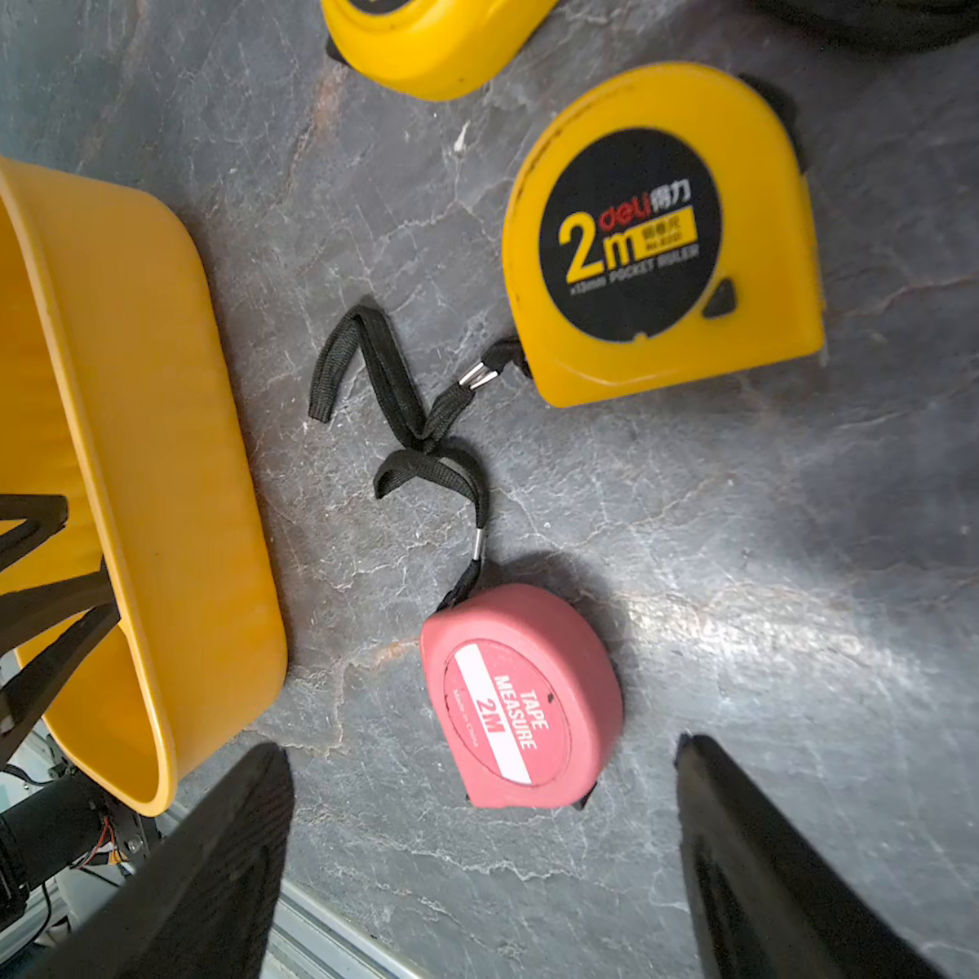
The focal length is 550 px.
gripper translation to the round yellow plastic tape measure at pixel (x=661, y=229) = right 3.3 cm, up 8.0 cm, forward 4.6 cm
